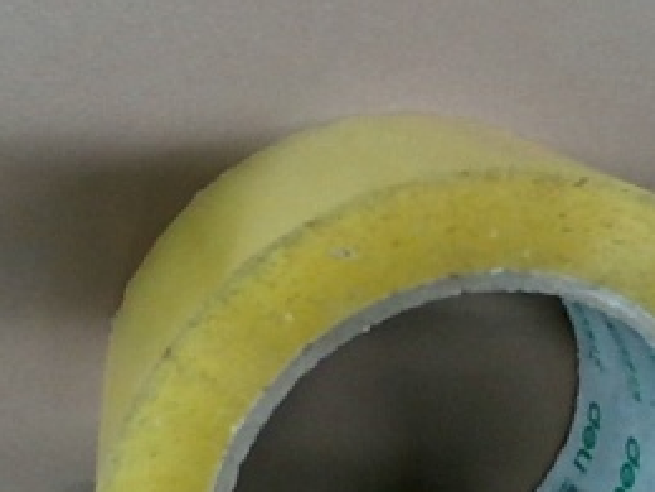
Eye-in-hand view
Guess how far pixel (x=162, y=208) is from the lens. Answer: About 6 inches
distance from camera to pixel (x=585, y=261)? Answer: About 5 inches
What distance separates pixel (x=386, y=389) from the camera? Answer: About 7 inches
